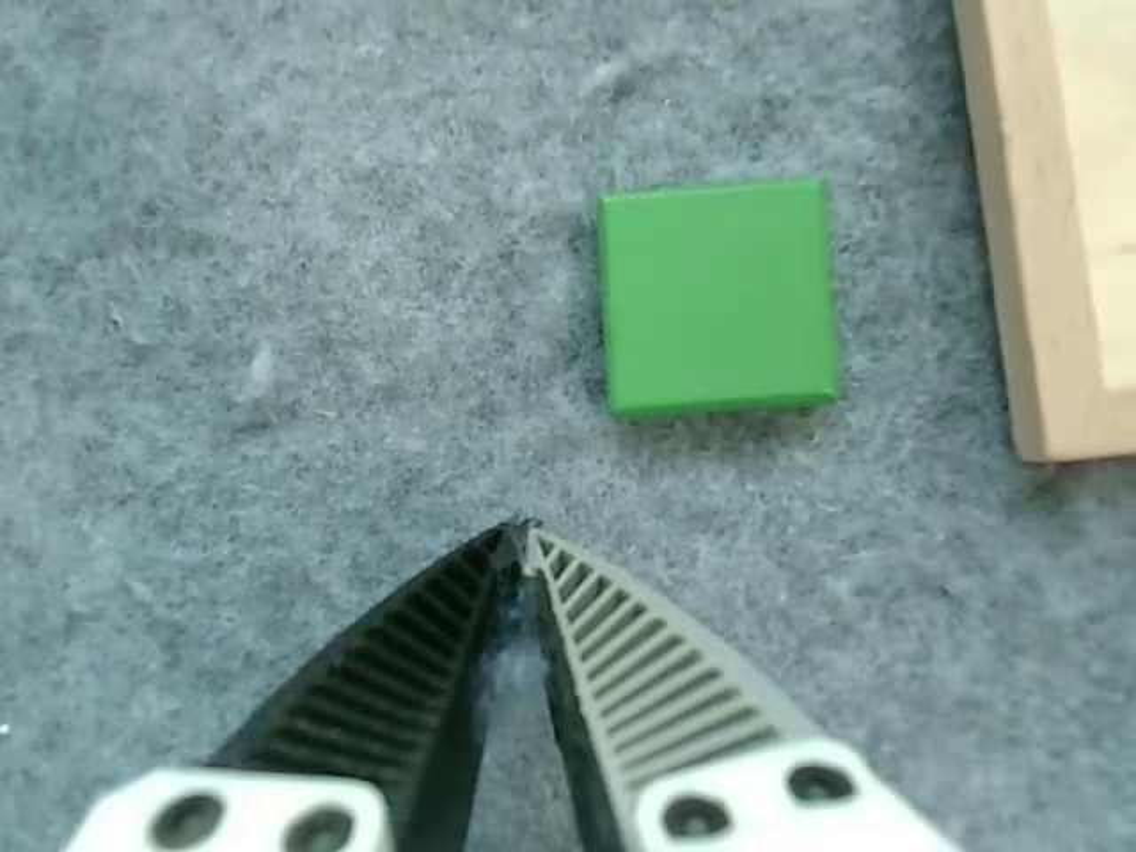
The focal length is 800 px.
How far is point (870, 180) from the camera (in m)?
0.13
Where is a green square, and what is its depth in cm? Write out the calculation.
Position in the image: (719, 323)
Endpoints: (604, 305), (829, 291)
Size in the image = √((829 - 604)² + (305 - 291)²) = 225 px
Real size ≈ 3.4 cm
Distance = focal length × real size / size in the image = 800 × 3.4 / 225 = 12.1 cm
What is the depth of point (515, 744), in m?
0.13
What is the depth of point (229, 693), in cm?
13.7
